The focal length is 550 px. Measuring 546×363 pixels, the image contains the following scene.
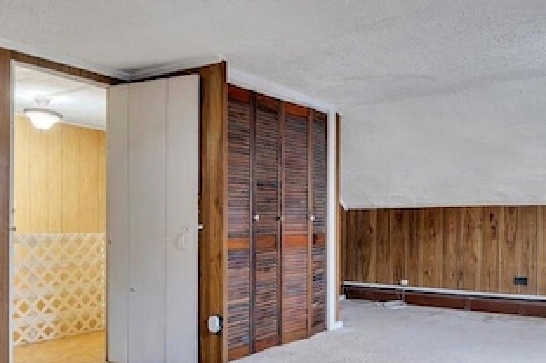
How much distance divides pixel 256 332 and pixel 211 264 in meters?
0.80

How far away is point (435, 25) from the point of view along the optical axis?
9.89 feet

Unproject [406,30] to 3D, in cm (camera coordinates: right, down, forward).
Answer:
(72, -82, 309)

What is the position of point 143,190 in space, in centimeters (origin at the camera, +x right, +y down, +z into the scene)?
(-90, 7, 374)

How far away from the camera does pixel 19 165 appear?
5.26 metres

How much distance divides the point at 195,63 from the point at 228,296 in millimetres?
1579

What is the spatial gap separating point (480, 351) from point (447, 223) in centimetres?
239

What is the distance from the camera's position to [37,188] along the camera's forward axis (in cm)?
538

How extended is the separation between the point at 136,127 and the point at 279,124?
113 centimetres

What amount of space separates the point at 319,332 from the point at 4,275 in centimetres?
265

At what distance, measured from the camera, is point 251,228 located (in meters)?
3.97

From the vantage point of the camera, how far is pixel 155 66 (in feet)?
12.5

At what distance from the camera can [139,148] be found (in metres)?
3.77

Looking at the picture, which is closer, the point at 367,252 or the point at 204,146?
the point at 204,146

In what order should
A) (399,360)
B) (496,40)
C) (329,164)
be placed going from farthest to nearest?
(329,164) → (399,360) → (496,40)

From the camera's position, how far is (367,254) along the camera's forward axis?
692 centimetres

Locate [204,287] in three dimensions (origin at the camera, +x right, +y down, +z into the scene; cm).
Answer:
(-45, 70, 354)

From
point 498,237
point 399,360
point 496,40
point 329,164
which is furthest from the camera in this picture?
point 498,237

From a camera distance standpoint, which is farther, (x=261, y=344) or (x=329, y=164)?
(x=329, y=164)

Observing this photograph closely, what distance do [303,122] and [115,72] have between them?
1.57 metres

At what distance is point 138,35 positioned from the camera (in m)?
3.13

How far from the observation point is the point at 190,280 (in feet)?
11.6

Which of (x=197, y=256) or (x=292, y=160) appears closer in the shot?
(x=197, y=256)
